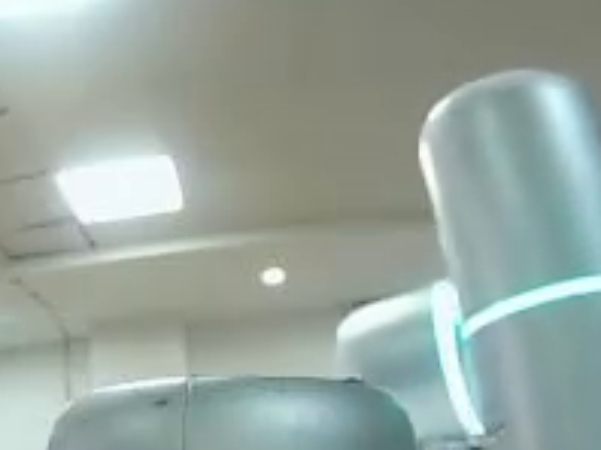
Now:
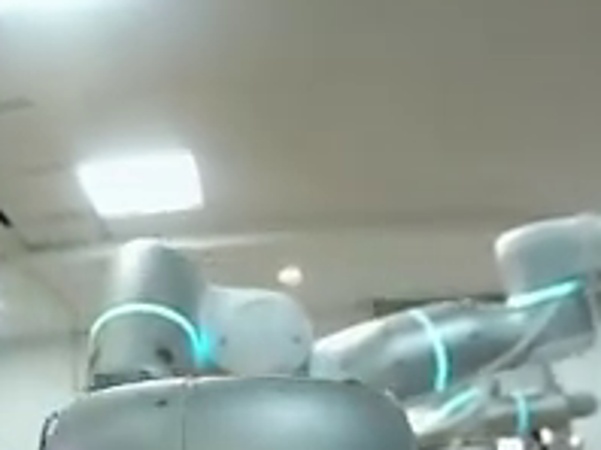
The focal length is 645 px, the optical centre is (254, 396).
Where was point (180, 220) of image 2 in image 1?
[162, 225]
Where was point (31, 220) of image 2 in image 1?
[14, 229]
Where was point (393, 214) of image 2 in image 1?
[373, 211]
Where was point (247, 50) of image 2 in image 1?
[219, 51]
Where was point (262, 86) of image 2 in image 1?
[236, 87]
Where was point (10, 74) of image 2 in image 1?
out of view
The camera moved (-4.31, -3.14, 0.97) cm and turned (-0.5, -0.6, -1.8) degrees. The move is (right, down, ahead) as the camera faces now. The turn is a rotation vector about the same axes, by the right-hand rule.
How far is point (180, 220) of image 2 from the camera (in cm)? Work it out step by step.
In image 1: (162, 225)
Lens distortion: small
Corrected for the turn = (162, 225) rotated by (0.5, 0.6, 1.8) degrees = (174, 217)
Parallax in x = 174 - 180 = -6 px, too small to triangulate
Depth by eye ~ 371.8 cm
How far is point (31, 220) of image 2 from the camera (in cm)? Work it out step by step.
In image 1: (14, 229)
Lens distortion: too large to triangulate
Depth by eye ~ 347.8 cm
